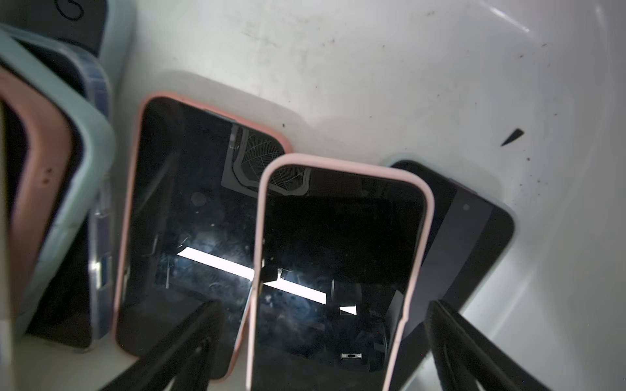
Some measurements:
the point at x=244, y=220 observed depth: 12 cm
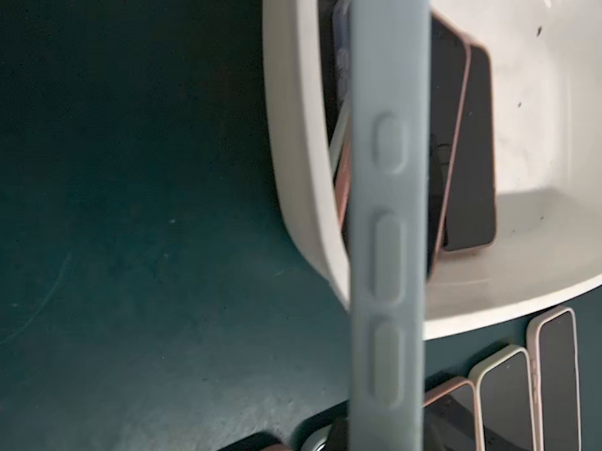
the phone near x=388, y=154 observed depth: 6 cm
